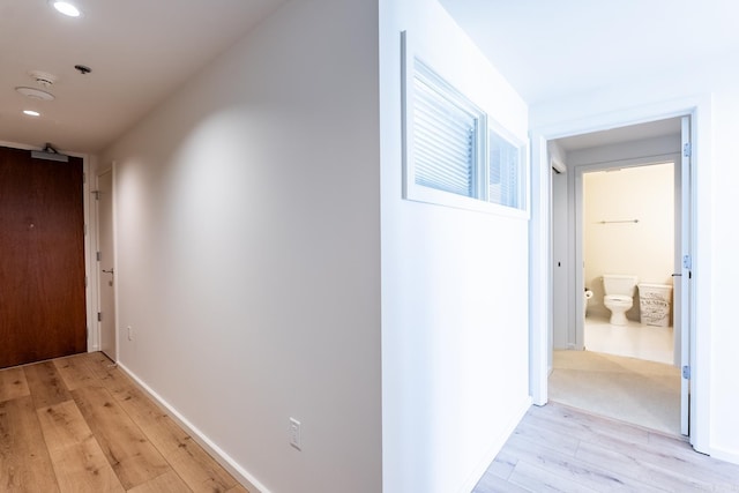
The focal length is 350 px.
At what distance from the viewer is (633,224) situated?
533cm

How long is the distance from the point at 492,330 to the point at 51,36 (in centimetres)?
279

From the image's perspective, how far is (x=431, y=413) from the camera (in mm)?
1479

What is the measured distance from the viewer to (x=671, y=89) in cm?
212

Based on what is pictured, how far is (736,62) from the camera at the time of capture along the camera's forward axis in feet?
6.39

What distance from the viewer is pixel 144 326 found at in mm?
2916

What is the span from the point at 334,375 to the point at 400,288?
1.44 ft

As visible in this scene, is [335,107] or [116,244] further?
[116,244]

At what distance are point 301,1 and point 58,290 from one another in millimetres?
4181

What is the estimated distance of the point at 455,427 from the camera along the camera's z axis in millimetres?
1664

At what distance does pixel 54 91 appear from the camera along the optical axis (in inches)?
91.9

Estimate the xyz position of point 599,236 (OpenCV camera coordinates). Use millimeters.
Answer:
(3755, -169, 5652)

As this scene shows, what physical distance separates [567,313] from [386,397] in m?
3.69

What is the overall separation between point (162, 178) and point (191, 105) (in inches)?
26.0

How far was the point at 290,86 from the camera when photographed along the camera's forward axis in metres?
1.52

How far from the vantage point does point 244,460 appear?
6.02 ft

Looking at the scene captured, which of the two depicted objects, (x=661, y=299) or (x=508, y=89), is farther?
(x=661, y=299)

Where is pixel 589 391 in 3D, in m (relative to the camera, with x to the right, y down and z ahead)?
(1.82, 1.21, 2.88)

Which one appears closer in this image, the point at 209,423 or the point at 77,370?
the point at 209,423

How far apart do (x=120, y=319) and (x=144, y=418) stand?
4.42 ft

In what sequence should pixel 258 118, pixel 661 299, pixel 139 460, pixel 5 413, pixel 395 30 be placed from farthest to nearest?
pixel 661 299 > pixel 5 413 > pixel 139 460 > pixel 258 118 > pixel 395 30

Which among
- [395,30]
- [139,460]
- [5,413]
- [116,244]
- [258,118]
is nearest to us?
[395,30]

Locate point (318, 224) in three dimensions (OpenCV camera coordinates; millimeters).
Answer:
(-208, -89, 1401)
